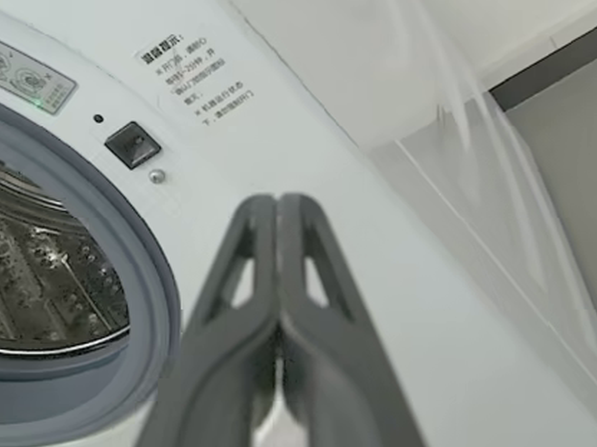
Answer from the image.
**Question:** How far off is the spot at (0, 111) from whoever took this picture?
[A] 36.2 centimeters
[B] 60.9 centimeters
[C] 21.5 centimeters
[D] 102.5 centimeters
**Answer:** A

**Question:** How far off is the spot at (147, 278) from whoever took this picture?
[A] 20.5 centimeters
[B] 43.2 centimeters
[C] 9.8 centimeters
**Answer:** B

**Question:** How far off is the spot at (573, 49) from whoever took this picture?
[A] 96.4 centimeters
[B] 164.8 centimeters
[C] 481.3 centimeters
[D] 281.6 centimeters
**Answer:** A

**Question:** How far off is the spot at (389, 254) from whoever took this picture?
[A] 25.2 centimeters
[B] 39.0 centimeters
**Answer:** B

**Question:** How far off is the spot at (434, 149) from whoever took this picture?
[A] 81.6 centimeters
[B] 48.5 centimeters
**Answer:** B

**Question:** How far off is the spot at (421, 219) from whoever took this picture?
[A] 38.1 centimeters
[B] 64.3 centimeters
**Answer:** A

